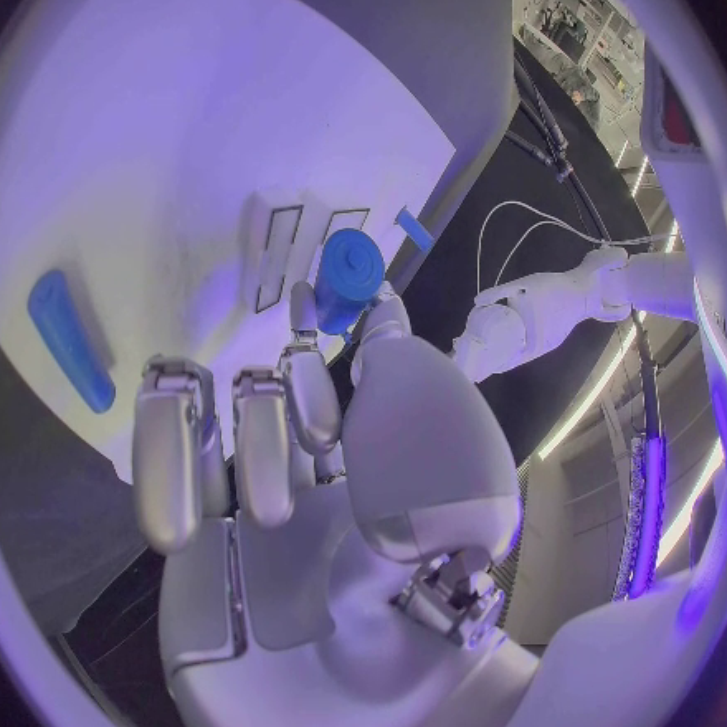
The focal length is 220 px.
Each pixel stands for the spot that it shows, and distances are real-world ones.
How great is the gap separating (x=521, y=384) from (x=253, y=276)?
1217mm

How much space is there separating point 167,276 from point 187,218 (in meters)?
0.021

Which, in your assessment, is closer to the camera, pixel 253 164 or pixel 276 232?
pixel 253 164

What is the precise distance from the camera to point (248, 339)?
0.151 meters

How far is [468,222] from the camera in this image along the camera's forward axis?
603 millimetres

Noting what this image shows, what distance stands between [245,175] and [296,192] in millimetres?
32

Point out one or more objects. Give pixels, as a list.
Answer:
- rounded blue bar (70, 341)

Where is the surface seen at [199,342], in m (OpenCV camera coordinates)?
(-0.093, -0.009, 0.105)

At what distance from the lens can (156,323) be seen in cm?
7.1

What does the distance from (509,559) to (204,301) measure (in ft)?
6.231

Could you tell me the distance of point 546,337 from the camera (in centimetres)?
29.2

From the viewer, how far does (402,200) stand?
20.8 centimetres

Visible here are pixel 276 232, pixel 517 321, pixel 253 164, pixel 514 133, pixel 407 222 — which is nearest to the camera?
pixel 253 164

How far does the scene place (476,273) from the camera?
66.4 centimetres

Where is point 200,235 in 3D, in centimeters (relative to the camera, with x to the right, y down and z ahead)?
(-6.4, -4.0, 6.8)

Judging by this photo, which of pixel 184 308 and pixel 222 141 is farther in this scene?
pixel 184 308

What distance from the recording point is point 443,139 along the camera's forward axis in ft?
0.599

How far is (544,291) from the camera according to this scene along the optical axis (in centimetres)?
28.3
